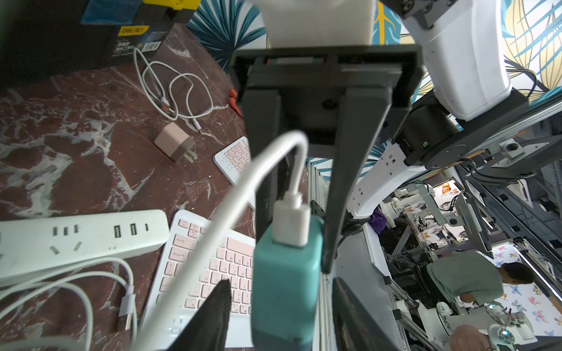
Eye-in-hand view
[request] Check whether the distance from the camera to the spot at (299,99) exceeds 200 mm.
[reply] No.
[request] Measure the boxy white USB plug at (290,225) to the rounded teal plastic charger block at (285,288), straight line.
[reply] 22 mm.
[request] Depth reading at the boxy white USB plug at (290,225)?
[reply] 74 mm.
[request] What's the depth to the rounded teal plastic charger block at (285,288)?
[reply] 73 mm.
